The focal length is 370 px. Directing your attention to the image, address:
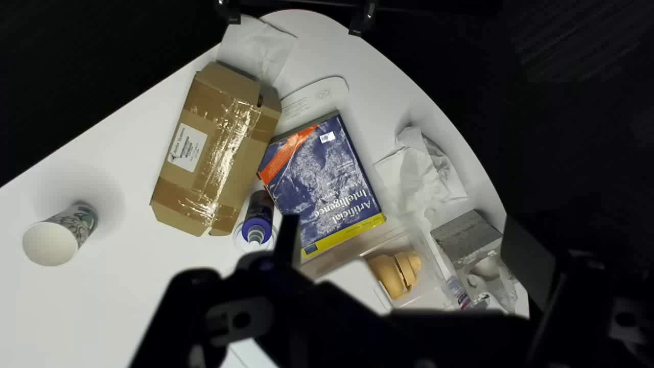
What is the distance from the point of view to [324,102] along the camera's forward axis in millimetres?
708

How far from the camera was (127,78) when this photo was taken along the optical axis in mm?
1367

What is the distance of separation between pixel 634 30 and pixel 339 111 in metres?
1.680

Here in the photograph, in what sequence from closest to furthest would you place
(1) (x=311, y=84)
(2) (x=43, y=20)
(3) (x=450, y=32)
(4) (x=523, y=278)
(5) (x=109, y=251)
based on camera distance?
(4) (x=523, y=278)
(1) (x=311, y=84)
(5) (x=109, y=251)
(2) (x=43, y=20)
(3) (x=450, y=32)

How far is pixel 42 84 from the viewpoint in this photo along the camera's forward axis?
4.407ft

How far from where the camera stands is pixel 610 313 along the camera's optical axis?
8.8cm

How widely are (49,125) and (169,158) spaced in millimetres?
1057

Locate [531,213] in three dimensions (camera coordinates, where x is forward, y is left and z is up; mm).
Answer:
(1891, -1013, -142)

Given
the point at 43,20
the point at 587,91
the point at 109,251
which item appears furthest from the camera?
the point at 587,91

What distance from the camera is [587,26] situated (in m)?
1.614

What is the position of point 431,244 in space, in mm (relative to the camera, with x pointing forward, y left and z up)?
(831, -224, -130)

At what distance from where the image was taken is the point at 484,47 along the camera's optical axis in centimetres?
159.9

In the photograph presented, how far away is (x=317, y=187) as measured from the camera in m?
0.724

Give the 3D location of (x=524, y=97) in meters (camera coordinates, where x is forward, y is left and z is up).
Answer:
(1.689, -0.873, 0.396)

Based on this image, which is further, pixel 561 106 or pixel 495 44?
pixel 561 106

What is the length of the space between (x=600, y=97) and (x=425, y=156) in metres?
1.476

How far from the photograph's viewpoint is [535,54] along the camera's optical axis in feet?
5.356

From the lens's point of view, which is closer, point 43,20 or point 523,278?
point 523,278

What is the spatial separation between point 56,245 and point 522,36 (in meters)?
1.770

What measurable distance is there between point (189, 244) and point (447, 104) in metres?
1.295

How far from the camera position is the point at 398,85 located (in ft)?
2.344

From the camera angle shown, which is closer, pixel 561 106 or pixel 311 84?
pixel 311 84

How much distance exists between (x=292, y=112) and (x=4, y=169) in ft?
4.449
